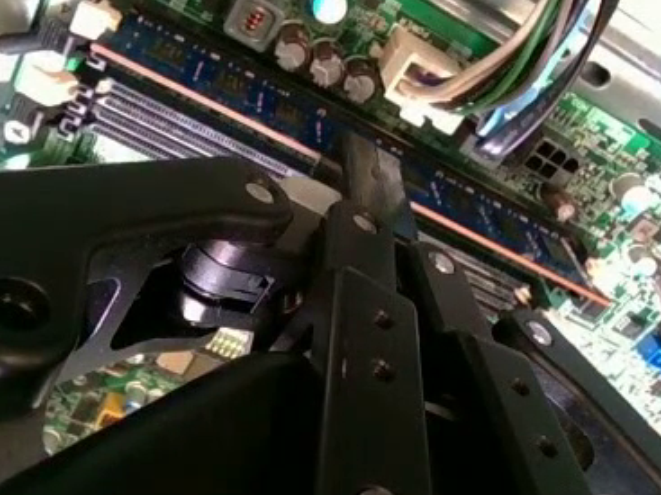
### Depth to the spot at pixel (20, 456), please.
6.8 cm

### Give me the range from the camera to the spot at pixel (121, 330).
10.2 cm

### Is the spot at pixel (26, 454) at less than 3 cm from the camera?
No

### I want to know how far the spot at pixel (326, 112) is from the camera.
16.7 cm

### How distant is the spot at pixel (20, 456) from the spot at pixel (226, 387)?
2.1 cm

